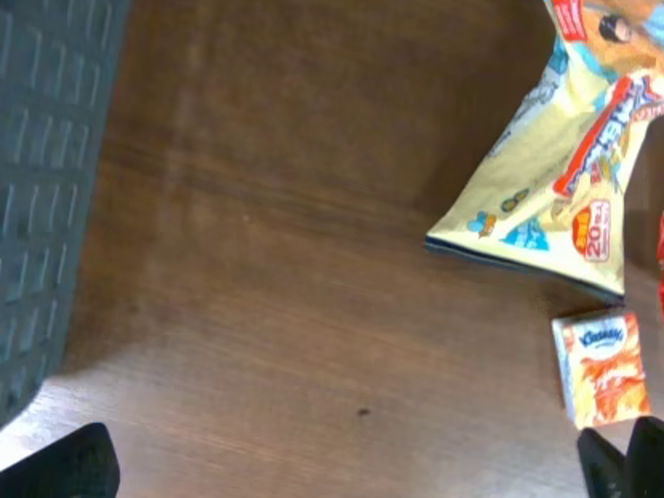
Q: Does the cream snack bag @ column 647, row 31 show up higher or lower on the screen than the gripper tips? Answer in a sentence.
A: In the image, the cream snack bag @ column 647, row 31 appears higher than the gripper tips.
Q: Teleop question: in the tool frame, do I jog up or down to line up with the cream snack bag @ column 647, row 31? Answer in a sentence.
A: You'd move up.
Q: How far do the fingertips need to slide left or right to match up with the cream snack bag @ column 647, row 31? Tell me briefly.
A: Close to 14.3 cm to the right.
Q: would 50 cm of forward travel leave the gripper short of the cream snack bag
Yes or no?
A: no
